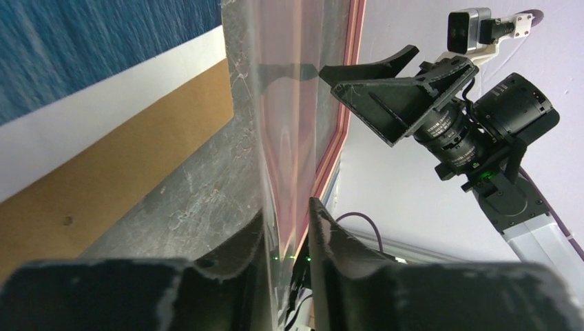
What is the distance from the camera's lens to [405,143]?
651 mm

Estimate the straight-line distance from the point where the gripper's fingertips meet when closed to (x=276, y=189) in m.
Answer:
0.155

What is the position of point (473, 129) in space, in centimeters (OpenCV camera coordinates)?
(20.1, -4.2, 33.6)

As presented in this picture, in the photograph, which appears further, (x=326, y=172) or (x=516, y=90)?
(x=326, y=172)

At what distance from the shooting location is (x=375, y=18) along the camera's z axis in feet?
1.718

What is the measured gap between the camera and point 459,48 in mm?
316

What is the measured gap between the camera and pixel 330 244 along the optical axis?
3.42 inches

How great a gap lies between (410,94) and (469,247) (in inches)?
25.48

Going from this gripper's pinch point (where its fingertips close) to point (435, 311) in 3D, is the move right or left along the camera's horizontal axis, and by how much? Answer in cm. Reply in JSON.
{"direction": "right", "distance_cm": 1.6}

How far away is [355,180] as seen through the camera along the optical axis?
0.755m

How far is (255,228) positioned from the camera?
0.101 m

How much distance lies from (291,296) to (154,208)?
362mm

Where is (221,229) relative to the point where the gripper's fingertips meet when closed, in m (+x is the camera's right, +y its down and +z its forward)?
(-0.051, 0.025, 0.058)

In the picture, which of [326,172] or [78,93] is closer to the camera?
[78,93]

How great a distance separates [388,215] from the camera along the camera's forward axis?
787mm

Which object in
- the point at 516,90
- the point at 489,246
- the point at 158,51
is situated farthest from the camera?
the point at 489,246

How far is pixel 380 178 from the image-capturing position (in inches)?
28.61

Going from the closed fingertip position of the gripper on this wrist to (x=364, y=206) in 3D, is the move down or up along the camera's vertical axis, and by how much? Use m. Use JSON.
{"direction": "down", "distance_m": 0.088}

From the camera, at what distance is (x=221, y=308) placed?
0.046 m

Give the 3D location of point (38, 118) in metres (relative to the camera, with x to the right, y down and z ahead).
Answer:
(-0.070, -0.013, 0.080)

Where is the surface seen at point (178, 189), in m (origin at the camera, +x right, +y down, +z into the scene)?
(-0.060, 0.011, 0.151)

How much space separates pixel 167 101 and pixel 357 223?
773mm

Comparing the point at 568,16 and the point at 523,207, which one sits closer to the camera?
the point at 523,207

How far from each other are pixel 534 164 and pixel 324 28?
0.514 metres

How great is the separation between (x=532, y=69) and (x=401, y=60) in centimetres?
29.6

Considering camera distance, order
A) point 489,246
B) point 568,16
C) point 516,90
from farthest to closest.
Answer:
point 489,246
point 568,16
point 516,90

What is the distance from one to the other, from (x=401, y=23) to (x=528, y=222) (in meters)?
0.370
